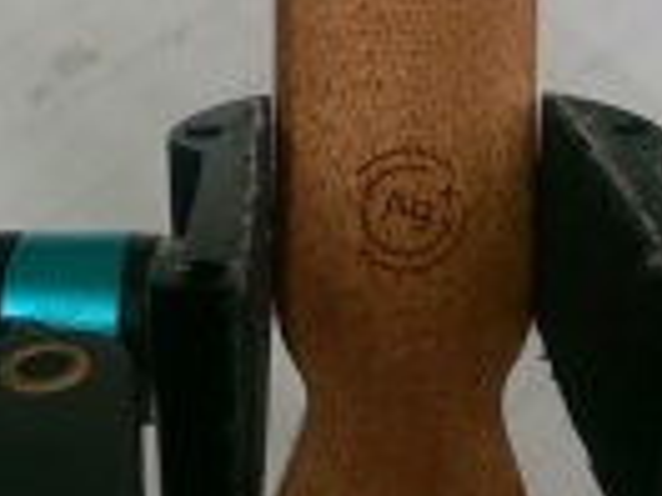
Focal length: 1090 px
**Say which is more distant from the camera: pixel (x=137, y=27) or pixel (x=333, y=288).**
Pixel (x=137, y=27).

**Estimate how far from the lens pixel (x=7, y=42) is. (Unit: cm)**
About 21.4 centimetres.

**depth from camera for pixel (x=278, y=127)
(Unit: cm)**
About 9.8 centimetres.

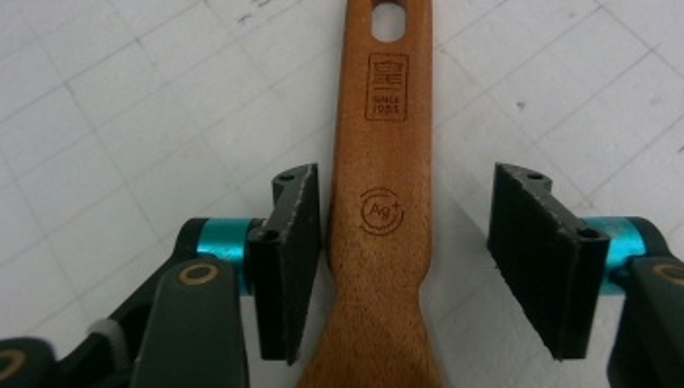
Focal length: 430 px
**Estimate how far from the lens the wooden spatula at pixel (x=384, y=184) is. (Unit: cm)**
About 10.1 centimetres.

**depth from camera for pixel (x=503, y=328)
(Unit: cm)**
About 10.1 centimetres.

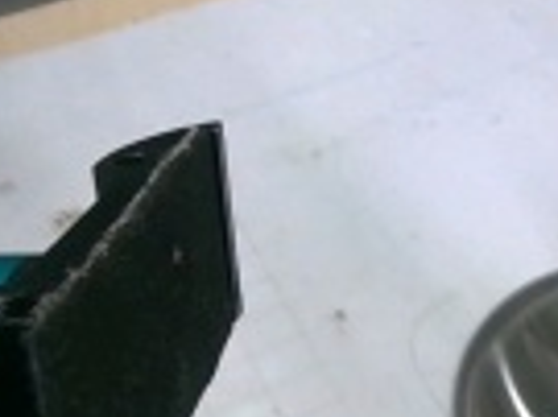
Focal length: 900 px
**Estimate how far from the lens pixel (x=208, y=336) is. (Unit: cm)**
About 9.9 centimetres.

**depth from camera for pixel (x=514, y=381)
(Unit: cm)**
About 35.3 centimetres.

